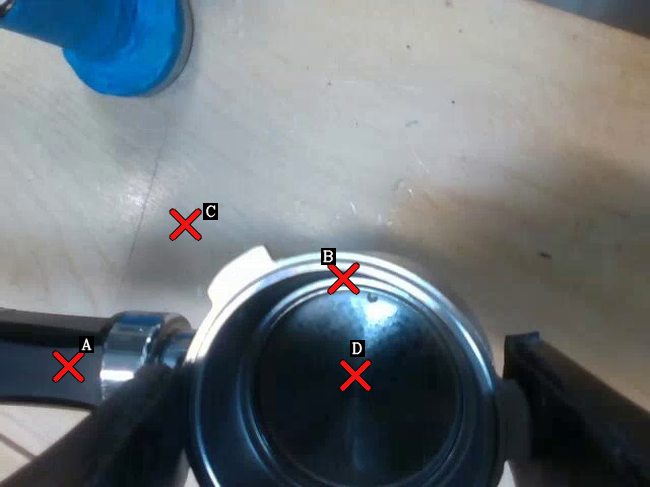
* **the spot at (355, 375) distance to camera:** 4.9 inches
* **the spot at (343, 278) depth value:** 4.6 inches
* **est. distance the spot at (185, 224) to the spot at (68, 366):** 4.1 inches
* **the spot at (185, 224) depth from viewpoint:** 9.5 inches
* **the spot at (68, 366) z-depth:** 5.7 inches
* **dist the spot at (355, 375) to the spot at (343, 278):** 0.8 inches
